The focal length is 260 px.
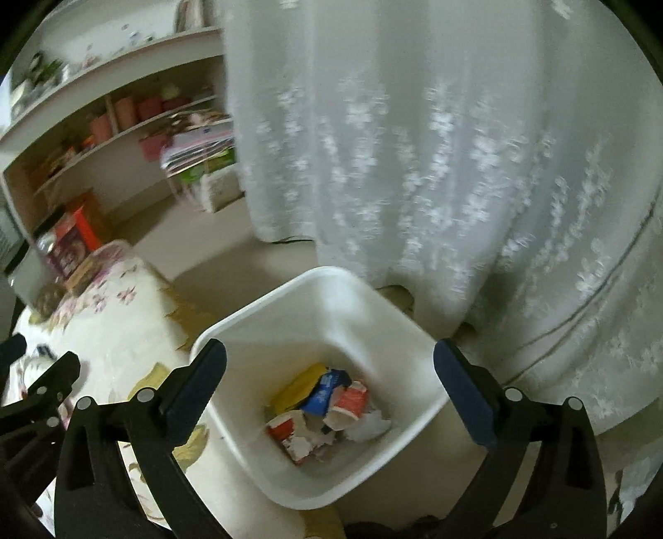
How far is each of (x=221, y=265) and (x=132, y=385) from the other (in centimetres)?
55.4

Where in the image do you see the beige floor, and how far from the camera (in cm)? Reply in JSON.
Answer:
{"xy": [232, 249], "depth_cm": 77.9}

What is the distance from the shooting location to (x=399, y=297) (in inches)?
23.76

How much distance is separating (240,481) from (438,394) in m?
0.205

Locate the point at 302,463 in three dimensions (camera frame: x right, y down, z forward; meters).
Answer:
(-0.047, 0.308, 0.320)

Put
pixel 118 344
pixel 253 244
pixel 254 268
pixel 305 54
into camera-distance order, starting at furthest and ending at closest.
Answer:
pixel 253 244 > pixel 254 268 > pixel 305 54 > pixel 118 344

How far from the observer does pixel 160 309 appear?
0.955ft

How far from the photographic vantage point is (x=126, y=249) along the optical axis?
0.407 m

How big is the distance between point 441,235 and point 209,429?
381 millimetres

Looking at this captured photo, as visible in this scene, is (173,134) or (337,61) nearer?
(337,61)

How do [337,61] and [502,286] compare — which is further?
[502,286]

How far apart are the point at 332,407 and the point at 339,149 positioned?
0.408 m

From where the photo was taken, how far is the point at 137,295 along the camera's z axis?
1.012 ft

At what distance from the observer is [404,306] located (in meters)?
0.588

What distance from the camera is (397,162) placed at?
37.8 cm

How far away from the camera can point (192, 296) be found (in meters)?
0.652

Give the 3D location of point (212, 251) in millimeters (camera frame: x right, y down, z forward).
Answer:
(-396, -62, 780)

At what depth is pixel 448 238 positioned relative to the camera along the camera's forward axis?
1.090ft
